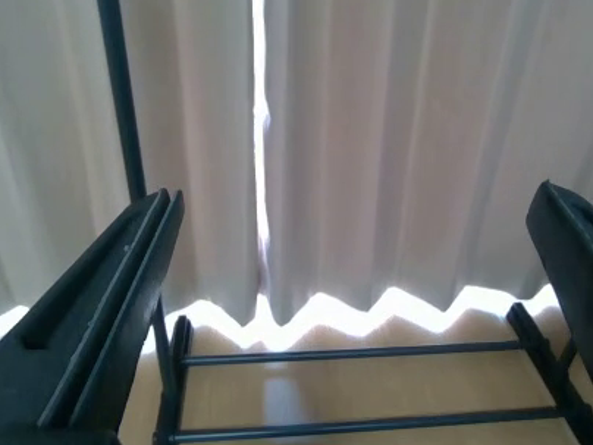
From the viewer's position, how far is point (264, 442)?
2.740 ft

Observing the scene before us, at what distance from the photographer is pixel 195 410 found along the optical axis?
2.918 ft

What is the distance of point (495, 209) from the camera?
0.949 metres

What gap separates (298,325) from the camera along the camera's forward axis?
1045 mm

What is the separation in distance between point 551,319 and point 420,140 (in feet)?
1.733

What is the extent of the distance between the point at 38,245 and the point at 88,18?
17.28 inches

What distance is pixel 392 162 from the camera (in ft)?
2.813

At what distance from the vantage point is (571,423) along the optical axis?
2.755 ft

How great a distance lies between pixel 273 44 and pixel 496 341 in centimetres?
76.3

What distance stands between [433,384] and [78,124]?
2.622 feet

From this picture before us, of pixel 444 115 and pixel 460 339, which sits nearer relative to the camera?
pixel 444 115

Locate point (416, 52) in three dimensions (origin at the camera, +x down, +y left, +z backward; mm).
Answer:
(-272, -190, -754)

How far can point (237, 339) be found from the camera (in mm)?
1024

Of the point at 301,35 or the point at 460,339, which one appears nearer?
the point at 301,35

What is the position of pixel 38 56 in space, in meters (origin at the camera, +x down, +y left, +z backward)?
(-0.247, 0.382, -0.724)

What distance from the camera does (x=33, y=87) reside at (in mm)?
745

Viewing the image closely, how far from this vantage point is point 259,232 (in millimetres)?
924

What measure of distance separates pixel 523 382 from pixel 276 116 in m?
0.701

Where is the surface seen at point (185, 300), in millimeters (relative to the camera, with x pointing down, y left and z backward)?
(168, 240, -1053)

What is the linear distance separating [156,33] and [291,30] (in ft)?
0.676
